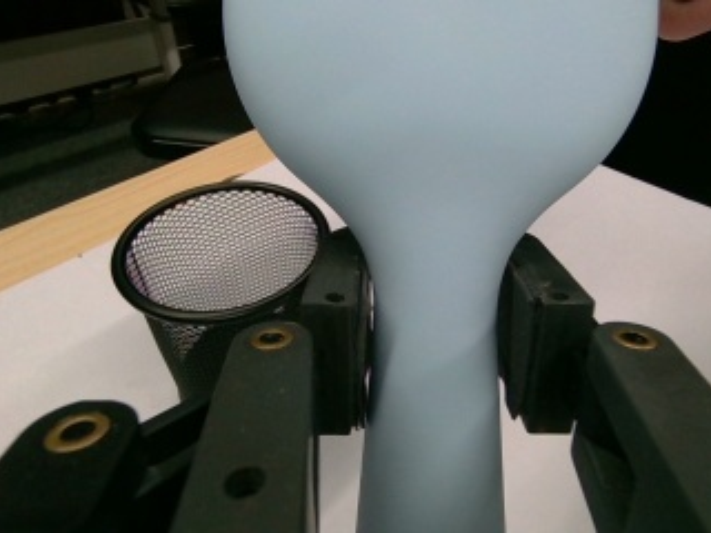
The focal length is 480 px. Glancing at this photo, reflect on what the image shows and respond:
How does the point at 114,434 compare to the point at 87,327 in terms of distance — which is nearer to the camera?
the point at 114,434

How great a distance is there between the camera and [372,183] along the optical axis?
0.282 ft

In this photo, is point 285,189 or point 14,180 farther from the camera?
point 14,180

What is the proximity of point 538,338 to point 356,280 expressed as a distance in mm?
33

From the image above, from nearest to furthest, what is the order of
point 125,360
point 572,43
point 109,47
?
point 572,43, point 125,360, point 109,47

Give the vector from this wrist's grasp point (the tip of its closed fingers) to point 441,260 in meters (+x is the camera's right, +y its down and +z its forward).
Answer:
(-0.003, -0.003, -0.022)

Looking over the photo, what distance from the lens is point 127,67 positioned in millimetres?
1557

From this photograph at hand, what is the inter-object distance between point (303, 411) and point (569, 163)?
0.06 metres

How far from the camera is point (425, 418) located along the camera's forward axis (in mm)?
88

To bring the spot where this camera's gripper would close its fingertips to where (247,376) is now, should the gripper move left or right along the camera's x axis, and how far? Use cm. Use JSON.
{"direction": "left", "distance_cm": 3.4}

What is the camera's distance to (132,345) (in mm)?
295

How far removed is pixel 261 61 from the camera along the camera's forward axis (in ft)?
0.27

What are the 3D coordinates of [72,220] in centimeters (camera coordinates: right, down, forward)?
(-23.2, -3.7, 41.5)

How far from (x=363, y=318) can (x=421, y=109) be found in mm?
37

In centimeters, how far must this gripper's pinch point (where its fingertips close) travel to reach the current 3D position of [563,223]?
31.4

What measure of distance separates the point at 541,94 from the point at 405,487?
0.07 metres

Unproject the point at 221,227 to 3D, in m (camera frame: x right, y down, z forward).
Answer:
(-0.068, -0.020, 0.254)

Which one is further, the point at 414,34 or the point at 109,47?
the point at 109,47

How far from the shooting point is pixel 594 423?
0.07m

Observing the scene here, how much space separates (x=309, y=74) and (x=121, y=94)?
222.2 cm

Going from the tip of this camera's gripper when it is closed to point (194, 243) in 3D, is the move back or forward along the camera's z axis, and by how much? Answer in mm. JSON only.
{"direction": "forward", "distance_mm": 141}

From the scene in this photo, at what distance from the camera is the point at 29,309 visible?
31.6cm

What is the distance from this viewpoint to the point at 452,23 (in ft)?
0.23

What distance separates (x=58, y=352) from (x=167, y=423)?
26.9 cm

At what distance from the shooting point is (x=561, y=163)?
82mm

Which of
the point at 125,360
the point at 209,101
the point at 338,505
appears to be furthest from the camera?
the point at 209,101

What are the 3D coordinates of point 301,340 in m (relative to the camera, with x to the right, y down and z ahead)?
(-0.008, 0.011, 0.075)
